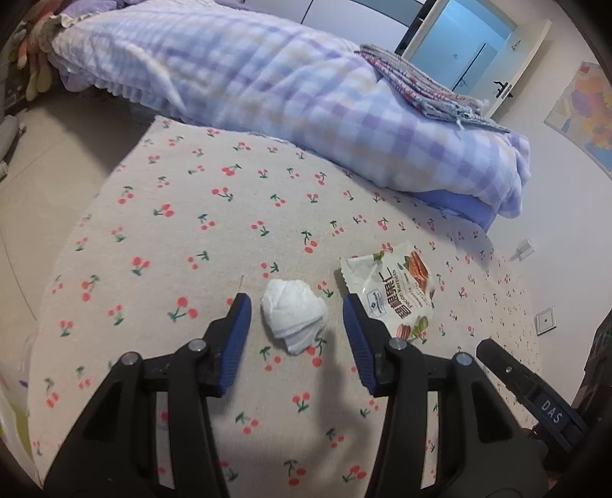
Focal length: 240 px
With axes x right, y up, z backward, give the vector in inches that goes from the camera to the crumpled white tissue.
[-0.1, -1.5, -4.7]
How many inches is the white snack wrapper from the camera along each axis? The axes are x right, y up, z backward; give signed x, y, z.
[2.9, -1.5, -6.2]
